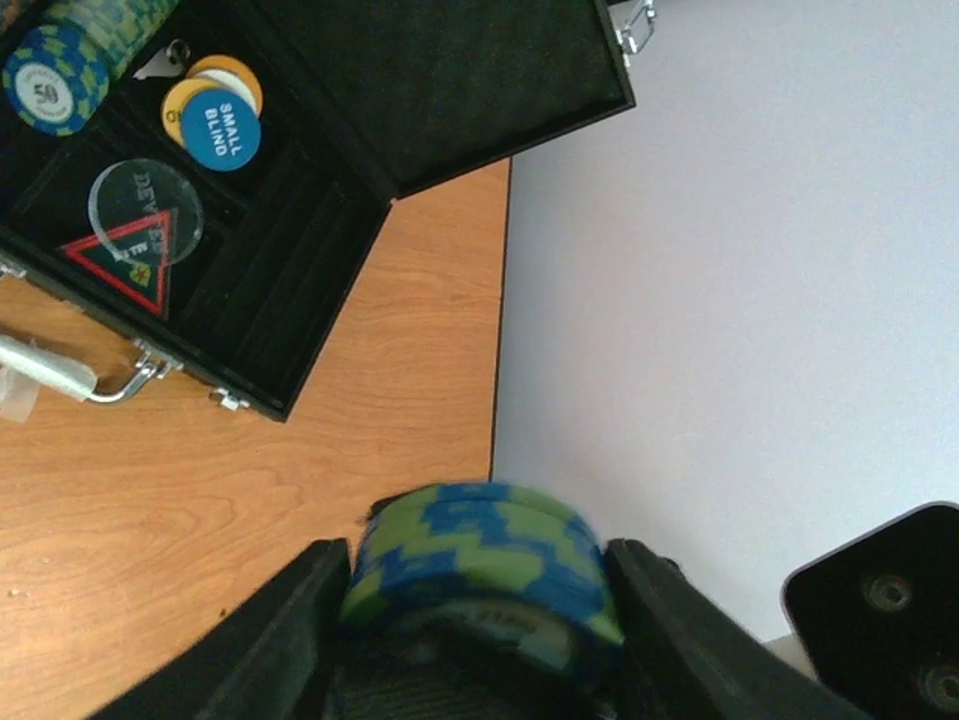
Need to align with the blue disc at pixel [221, 126]: what's my horizontal and vertical correction?
A. right by 163 millimeters and up by 52 millimeters
B. left by 163 millimeters and down by 52 millimeters
C. right by 163 millimeters and down by 52 millimeters
D. left by 163 millimeters and up by 52 millimeters
Answer: D
Which lies nearer to the arm's fingertips, the case at pixel [394, 96] or the red-edged triangular token?
A. the red-edged triangular token
B. the case
Answer: A
Compute the depth of the blue disc at pixel [221, 126] in camera coordinates.
A. 367 millimeters
B. 767 millimeters
Answer: A
